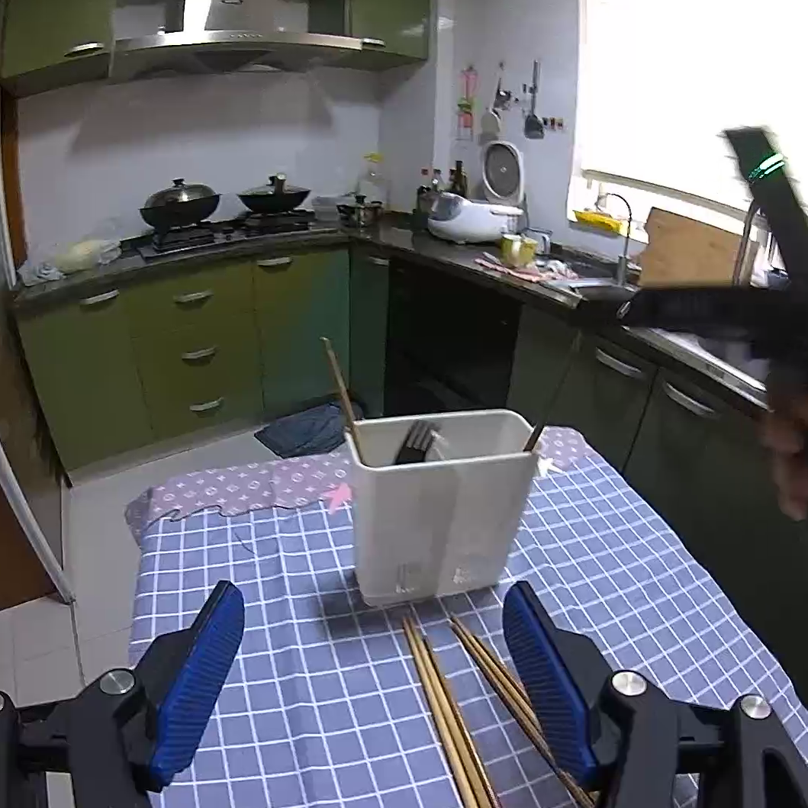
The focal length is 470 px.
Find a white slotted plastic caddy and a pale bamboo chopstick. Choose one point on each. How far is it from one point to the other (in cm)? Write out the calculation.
White slotted plastic caddy: pixel (437, 526), depth: about 36.1 cm
Pale bamboo chopstick: pixel (412, 635), depth: about 39.0 cm
Gap across the image: about 10.1 cm
Depth gap = 39.0 - 36.1 = 2.9 cm
Distance = sqrt(gap across the image^2 + depth gap^2) = sqrt(10.1^2 + 2.9^2) = 10.5 cm
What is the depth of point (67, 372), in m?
1.395
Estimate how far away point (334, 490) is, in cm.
54.8
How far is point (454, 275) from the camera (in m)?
1.265
